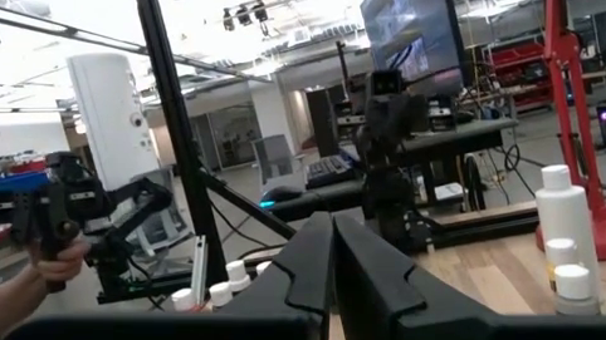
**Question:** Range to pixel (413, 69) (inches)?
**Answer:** The camera is 49 inches from pixel (413, 69).

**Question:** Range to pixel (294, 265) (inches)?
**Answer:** Looks like 3 inches.

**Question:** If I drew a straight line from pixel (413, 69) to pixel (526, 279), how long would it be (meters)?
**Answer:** Approximately 0.82 meters.

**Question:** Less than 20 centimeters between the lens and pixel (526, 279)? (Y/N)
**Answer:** N

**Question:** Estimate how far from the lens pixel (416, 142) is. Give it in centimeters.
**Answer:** Depth: 121 centimeters.

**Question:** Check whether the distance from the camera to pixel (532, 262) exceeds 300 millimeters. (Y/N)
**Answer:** Y

